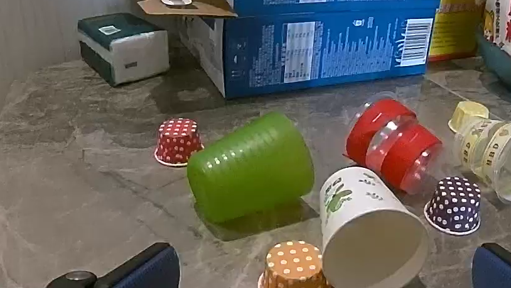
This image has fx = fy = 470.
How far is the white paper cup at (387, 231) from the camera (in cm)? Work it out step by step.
True span ≈ 6.6 cm
Edge pixels: (321, 235), (427, 229)
Span in pixels = √((427 - 321)² + (235 - 229)²) = 106 px
Distance = focal length × true span / span in pixels = 470 × 6.6 / 106 = 29.3 cm
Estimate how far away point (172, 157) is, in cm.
41.5
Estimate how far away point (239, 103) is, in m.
0.540
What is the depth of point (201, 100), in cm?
54.1
